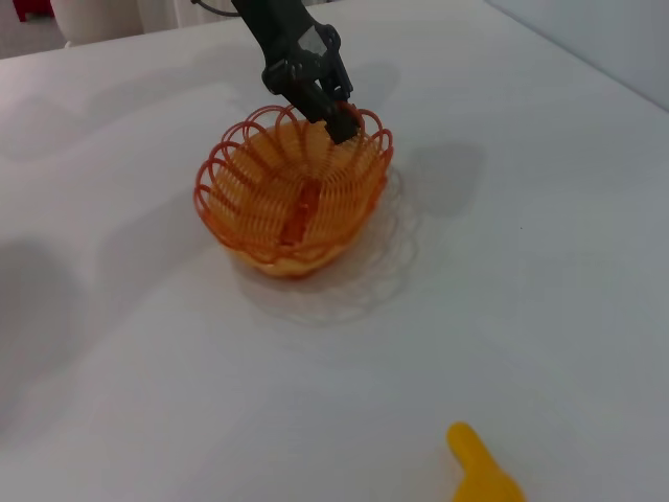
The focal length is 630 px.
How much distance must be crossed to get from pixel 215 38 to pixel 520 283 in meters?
0.483

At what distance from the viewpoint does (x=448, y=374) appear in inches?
13.17

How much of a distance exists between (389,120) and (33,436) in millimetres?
364

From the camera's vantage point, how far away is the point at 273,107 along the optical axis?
1.753 ft

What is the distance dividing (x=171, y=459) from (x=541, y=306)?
218 millimetres

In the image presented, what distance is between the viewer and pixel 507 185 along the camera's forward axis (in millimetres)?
464

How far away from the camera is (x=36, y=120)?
1.901 ft

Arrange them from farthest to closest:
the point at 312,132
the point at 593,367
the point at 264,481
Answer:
1. the point at 312,132
2. the point at 593,367
3. the point at 264,481

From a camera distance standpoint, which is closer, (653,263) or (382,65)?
(653,263)

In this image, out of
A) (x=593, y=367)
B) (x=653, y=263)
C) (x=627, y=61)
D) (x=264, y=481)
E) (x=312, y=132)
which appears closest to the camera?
(x=264, y=481)

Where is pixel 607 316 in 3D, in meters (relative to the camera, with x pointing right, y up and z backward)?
(0.151, -0.036, -0.361)

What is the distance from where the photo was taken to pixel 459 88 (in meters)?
0.587

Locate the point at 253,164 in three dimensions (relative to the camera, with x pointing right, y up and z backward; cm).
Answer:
(-6.3, 6.3, -45.4)

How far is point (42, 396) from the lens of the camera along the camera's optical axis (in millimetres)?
337

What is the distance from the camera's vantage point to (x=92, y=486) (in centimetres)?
29.6

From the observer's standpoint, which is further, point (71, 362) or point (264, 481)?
point (71, 362)

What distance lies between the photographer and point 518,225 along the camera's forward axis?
428 millimetres

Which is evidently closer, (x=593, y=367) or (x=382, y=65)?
(x=593, y=367)

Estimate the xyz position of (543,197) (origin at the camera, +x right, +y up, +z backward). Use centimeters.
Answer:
(14.3, 3.9, -45.1)

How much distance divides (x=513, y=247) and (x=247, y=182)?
0.188 m

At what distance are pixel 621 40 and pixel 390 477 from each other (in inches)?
18.13

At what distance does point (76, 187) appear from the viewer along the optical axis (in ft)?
1.610

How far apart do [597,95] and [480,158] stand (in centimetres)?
14.9
